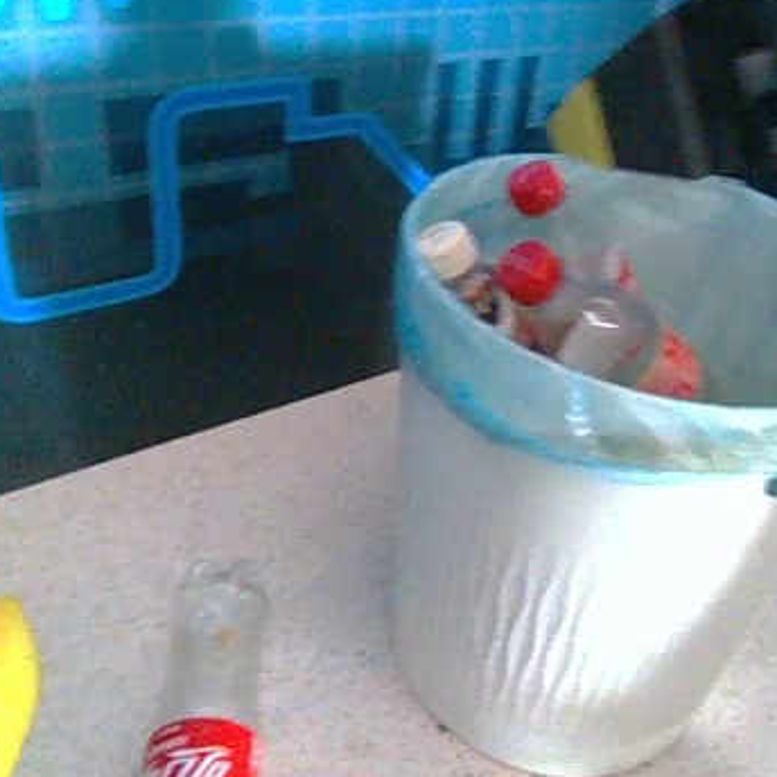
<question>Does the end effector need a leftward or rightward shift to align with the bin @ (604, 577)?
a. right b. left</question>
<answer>a</answer>
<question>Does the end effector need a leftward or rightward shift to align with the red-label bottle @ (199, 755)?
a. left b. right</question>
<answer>a</answer>
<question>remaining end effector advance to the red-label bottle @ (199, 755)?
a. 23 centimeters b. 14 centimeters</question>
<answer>a</answer>
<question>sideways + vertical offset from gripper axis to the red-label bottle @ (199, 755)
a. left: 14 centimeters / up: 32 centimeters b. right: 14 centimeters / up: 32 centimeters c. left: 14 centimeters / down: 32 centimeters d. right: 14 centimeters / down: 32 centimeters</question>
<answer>c</answer>
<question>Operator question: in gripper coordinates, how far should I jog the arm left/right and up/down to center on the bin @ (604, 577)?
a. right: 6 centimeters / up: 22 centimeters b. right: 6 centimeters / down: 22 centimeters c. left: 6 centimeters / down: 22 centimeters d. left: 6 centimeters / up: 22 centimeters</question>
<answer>b</answer>
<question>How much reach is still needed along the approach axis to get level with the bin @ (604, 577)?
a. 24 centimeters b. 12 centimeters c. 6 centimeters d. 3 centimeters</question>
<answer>a</answer>
